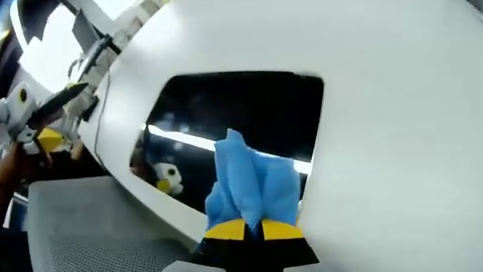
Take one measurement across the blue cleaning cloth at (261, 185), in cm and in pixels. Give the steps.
Actual size ≈ 6.0 cm
Edge pixels: (217, 179), (299, 191)
Size in pixels = sqrt((299 - 217)^2 + (191 - 179)^2) = 83 px
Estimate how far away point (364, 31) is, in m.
0.166
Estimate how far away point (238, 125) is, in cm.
17.0
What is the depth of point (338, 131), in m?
0.137
